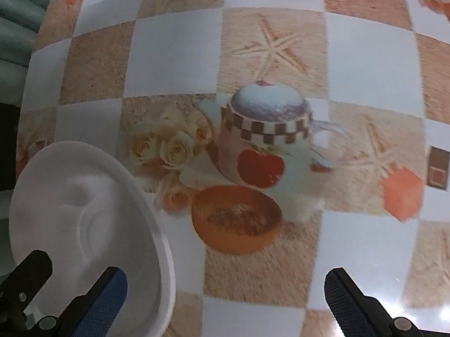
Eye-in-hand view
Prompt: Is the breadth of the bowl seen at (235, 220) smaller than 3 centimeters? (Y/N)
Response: N.

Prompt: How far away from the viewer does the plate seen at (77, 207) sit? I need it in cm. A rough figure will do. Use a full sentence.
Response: The z-distance from the camera to the plate seen at (77, 207) is 17 centimeters.

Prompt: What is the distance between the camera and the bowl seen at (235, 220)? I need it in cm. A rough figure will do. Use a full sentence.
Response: From where the picture was taken, the bowl seen at (235, 220) is about 15 centimeters away.

